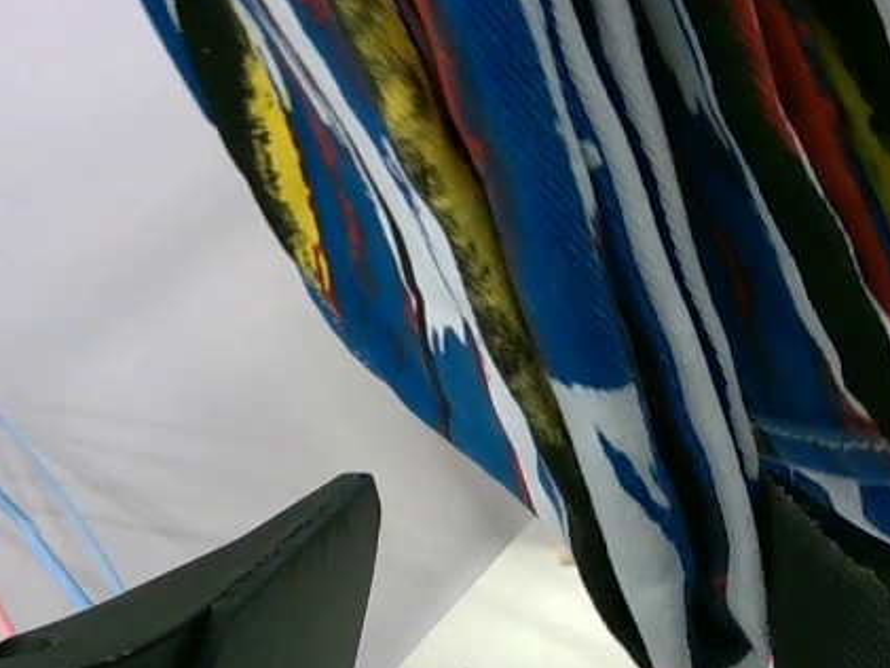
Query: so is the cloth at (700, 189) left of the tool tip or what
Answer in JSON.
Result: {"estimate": false}
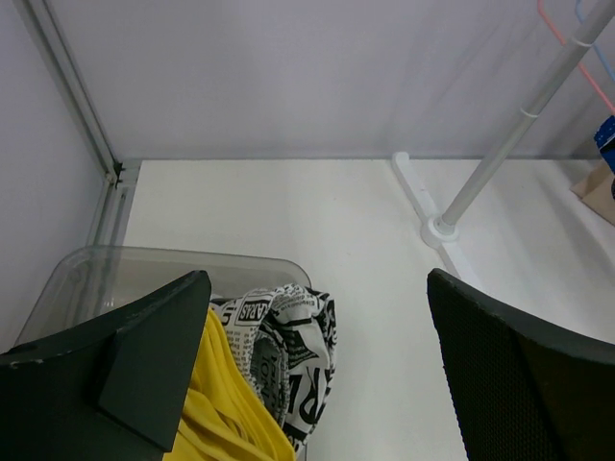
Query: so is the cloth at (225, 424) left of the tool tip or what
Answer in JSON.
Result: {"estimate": true}
